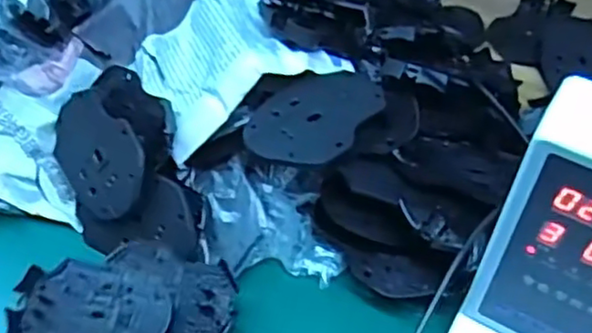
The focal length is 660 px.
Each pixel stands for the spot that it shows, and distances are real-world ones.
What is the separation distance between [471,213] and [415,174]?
0.049 m

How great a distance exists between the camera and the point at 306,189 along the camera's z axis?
1.690ft

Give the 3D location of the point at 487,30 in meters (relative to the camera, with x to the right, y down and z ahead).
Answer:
(0.196, -0.139, 0.679)

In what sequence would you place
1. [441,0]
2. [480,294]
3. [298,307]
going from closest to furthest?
[480,294]
[298,307]
[441,0]

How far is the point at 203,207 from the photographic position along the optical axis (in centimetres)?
51.3

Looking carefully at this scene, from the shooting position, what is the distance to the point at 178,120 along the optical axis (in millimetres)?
510

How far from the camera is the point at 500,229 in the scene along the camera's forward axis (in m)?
0.387

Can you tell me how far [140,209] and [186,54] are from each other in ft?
0.424

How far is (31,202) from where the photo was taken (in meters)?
0.537

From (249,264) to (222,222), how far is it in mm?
39

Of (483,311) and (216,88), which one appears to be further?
(216,88)

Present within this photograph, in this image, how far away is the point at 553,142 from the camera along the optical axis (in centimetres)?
32.9

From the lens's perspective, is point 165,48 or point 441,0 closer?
point 165,48

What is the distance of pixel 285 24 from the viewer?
1.634ft

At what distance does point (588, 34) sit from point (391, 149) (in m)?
0.310

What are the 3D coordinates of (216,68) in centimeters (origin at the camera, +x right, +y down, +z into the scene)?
(-6.0, -7.4, 50.4)

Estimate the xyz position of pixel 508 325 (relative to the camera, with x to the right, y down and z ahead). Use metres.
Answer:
(0.141, 0.106, 0.437)

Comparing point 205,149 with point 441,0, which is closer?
point 205,149

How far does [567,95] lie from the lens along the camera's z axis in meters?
0.348

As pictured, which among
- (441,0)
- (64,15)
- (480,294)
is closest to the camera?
(480,294)

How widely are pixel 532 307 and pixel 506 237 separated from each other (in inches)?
2.39

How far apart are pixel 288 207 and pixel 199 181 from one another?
76mm

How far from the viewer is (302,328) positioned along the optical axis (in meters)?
0.483
